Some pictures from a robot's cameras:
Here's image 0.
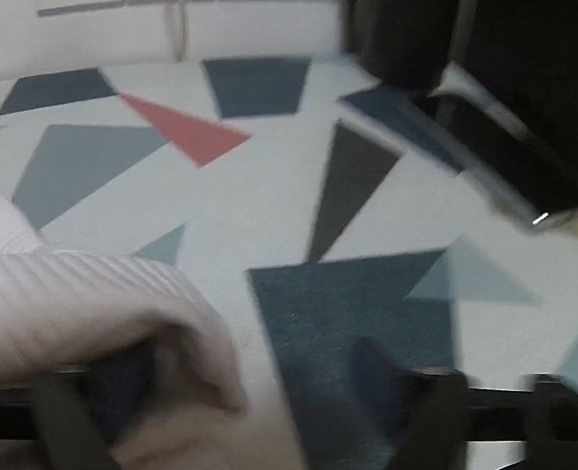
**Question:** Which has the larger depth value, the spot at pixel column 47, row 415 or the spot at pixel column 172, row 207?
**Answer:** the spot at pixel column 172, row 207

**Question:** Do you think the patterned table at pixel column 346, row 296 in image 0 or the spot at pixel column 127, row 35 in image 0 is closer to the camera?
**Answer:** the patterned table at pixel column 346, row 296 in image 0

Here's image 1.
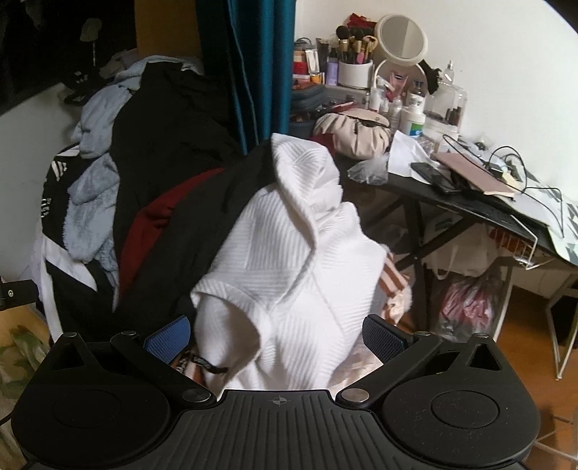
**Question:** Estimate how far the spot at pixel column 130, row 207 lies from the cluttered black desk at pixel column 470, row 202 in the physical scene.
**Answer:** about 78.9 cm

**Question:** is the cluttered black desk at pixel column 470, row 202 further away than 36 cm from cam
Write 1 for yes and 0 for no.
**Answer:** 1

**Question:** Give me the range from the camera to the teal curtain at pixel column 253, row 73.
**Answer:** about 38.3 cm

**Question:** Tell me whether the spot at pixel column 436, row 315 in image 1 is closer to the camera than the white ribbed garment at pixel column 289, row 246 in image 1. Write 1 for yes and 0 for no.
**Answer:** 0

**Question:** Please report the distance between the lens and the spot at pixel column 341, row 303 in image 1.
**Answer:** about 34.7 cm

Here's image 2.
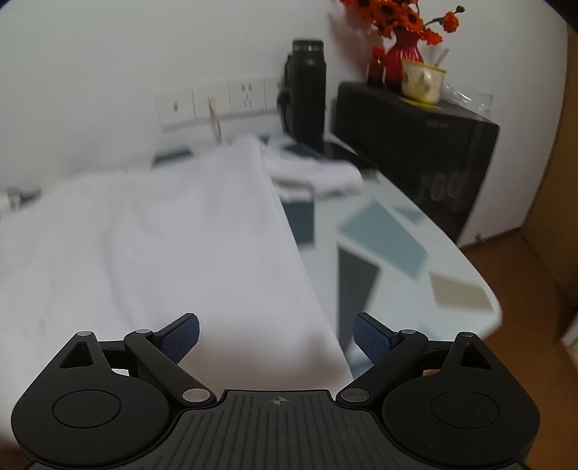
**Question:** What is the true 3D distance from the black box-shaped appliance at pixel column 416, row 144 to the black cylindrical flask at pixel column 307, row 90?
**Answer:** about 26.7 cm

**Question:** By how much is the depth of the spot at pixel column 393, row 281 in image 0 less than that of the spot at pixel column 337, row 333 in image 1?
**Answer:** 5.4 cm

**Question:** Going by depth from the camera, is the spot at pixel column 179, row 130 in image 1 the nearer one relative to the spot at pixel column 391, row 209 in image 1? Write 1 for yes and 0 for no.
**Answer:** 1

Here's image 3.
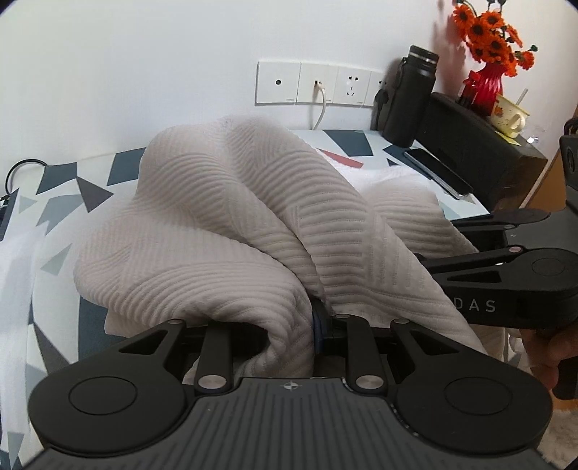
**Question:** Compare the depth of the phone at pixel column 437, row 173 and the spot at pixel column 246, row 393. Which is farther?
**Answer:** the phone at pixel column 437, row 173

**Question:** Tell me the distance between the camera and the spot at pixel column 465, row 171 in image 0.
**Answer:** about 35.8 cm

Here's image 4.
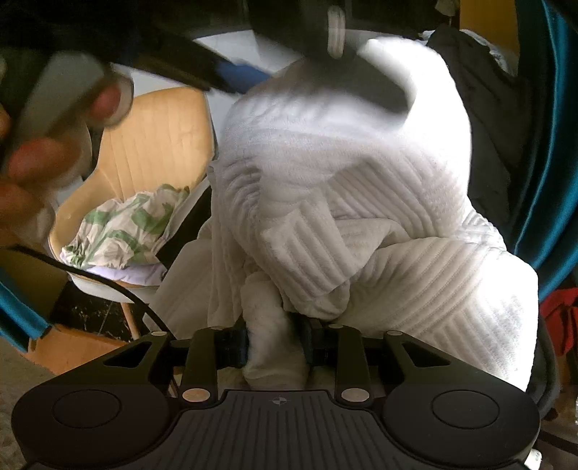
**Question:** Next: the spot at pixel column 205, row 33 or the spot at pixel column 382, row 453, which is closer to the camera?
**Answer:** the spot at pixel column 382, row 453

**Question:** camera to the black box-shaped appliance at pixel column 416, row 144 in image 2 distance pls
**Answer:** about 40.6 cm

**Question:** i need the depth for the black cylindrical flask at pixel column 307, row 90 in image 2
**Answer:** about 52.3 cm

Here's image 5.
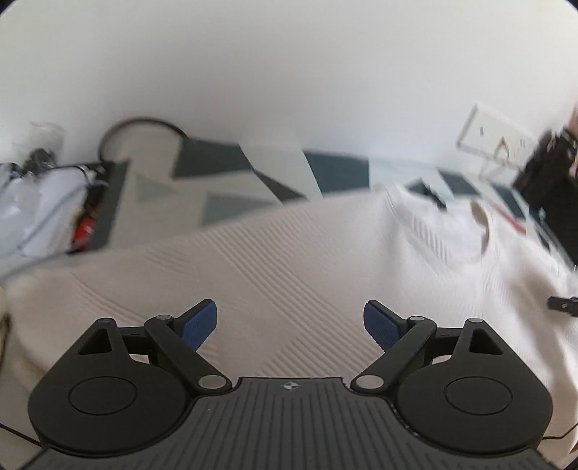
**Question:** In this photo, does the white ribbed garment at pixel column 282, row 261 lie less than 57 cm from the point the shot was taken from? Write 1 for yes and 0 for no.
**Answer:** 1

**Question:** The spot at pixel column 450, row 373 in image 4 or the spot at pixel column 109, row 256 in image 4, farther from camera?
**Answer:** the spot at pixel column 109, row 256 in image 4

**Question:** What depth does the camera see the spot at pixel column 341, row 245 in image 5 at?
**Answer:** about 28.5 cm

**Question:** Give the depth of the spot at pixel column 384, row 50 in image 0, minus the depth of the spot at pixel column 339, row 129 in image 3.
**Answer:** -13.2 cm

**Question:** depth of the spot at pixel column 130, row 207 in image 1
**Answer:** about 35.1 cm

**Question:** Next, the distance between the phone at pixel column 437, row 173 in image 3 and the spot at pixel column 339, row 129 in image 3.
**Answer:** about 23.8 cm

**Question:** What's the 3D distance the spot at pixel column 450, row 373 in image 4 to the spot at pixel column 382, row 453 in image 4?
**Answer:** about 3.5 cm

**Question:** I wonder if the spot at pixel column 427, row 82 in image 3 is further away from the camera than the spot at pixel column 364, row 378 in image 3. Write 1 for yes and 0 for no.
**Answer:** 1

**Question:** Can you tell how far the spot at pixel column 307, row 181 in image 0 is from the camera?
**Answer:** about 33.4 cm

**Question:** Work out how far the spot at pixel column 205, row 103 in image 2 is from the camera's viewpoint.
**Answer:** about 56.1 cm

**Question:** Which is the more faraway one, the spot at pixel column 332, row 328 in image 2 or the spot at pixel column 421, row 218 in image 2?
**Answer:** the spot at pixel column 421, row 218 in image 2

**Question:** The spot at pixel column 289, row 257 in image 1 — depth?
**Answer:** about 30.7 cm

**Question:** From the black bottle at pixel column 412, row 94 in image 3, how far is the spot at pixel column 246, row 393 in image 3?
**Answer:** about 59.1 cm

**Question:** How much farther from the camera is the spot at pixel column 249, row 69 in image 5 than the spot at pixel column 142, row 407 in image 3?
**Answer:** 23.2 cm

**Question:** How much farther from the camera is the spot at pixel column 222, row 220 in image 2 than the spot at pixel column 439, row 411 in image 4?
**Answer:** 31.6 cm

